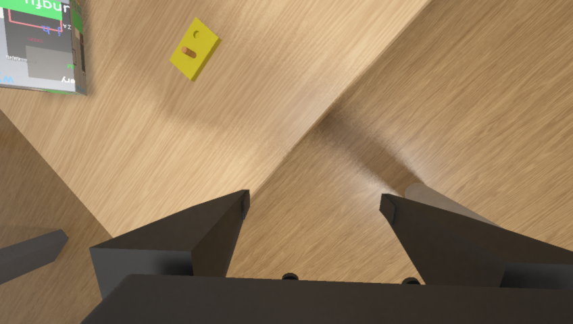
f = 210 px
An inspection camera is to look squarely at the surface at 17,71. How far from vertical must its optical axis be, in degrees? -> roughly 42°
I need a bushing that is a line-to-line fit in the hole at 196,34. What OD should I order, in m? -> roughly 0.01m
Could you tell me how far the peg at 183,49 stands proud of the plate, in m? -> roughly 0.02m
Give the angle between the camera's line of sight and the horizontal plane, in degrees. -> roughly 75°
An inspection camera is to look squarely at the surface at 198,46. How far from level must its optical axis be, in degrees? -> roughly 90°
